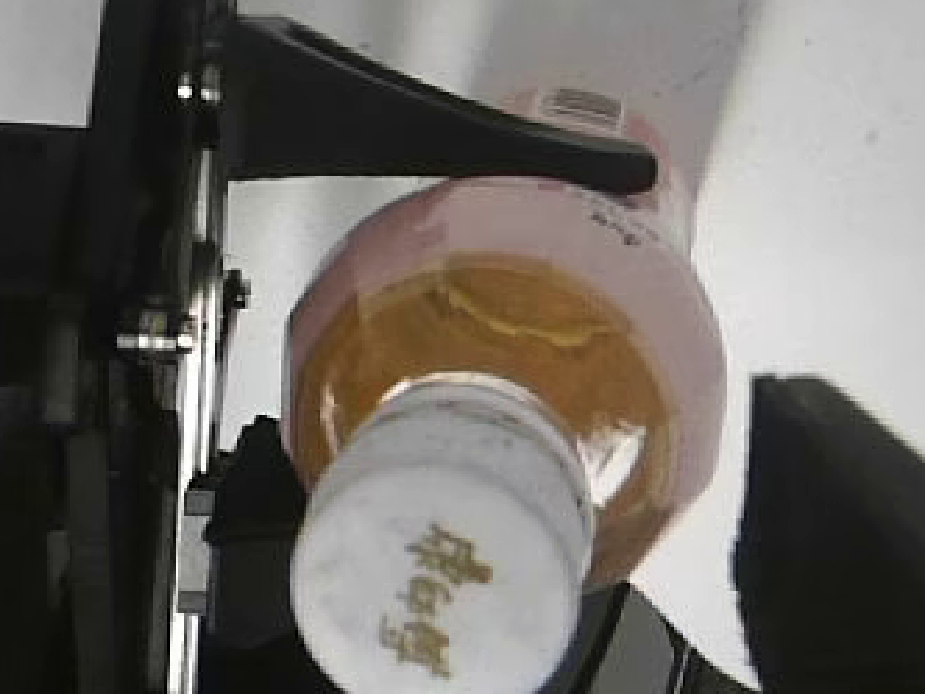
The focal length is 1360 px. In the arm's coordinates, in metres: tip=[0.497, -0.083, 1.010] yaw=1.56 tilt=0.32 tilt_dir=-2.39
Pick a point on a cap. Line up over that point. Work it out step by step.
Cap: pixel (449, 525)
Spot straight below the gripper: (428, 424)
Gap right in the image ≈ 0.003 m
Gap up in the image ≈ -0.007 m
Image right, in the arm's axes = (cos(yaw), sin(yaw)) = (cos(1.56), sin(1.56)) = (0.011, 1.000)
Image up, in the arm's axes = (-sin(yaw), cos(yaw)) = (-1.000, 0.011)
Move = gap right × image right + gap up × image up = 0.003 × (0.011, 1.000) + (-0.007) × (-1.000, 0.011) = (0.007, 0.003) m
Target = tip + move = (0.497, -0.083) + (0.007, 0.003) = (0.504, -0.080) m
Distance to move = √(0.007² + 0.003²) = 0.008 m
Lined up before the move (within 0.02 m)? 0.008 < 0.02, so yes
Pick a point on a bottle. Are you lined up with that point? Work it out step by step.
Bottle: pixel (505, 360)
Spot straight below the gripper: (428, 424)
Gap right in the image ≈ 0.003 m
Gap up in the image ≈ -0.004 m
Image right, in the arm's axes = (cos(yaw), sin(yaw)) = (cos(1.56), sin(1.56)) = (0.011, 1.000)
Image up, in the arm's axes = (-sin(yaw), cos(yaw)) = (-1.000, 0.011)
Move = gap right × image right + gap up × image up = 0.003 × (0.011, 1.000) + (-0.004) × (-1.000, 0.011) = (0.004, 0.003) m
Target = tip + move = (0.497, -0.083) + (0.004, 0.003) = (0.501, -0.080) m
Distance to move = √(0.004² + 0.003²) = 0.005 m
Lined up (within 0.02 m)? 0.005 < 0.02, so yes
